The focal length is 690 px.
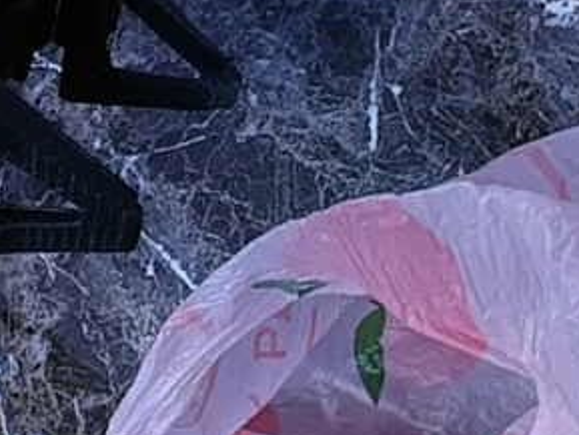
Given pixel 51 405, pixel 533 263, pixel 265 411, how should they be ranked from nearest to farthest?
pixel 533 263
pixel 265 411
pixel 51 405

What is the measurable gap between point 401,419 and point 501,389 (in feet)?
0.166

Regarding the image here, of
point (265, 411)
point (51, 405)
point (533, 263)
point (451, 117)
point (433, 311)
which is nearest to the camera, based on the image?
point (533, 263)

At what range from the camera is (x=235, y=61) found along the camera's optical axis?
1.530 ft

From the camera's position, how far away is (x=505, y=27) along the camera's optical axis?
381 millimetres

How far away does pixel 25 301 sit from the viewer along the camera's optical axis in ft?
1.535

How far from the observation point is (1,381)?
1.472 feet

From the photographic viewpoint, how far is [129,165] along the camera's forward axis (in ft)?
1.550

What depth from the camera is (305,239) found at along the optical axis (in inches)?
8.54

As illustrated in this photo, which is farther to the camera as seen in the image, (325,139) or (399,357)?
(325,139)

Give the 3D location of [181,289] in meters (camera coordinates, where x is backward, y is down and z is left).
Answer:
(-0.410, 0.044, 0.065)

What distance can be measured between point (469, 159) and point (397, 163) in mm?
41

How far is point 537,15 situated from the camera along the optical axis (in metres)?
0.374

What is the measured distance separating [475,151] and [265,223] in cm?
12.8

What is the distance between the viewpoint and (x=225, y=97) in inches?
9.43

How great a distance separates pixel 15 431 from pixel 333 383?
0.231 metres

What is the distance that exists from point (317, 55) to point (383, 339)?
0.637 feet

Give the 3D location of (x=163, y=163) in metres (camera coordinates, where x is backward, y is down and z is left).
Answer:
(-0.459, -0.035, 0.085)

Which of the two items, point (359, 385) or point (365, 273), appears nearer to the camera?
point (365, 273)

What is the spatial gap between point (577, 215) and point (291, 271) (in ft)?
0.320

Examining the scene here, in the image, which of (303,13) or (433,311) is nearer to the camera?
(433,311)

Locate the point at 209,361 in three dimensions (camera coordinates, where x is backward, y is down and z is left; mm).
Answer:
(-248, 53, 30)

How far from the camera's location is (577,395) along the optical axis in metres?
0.145
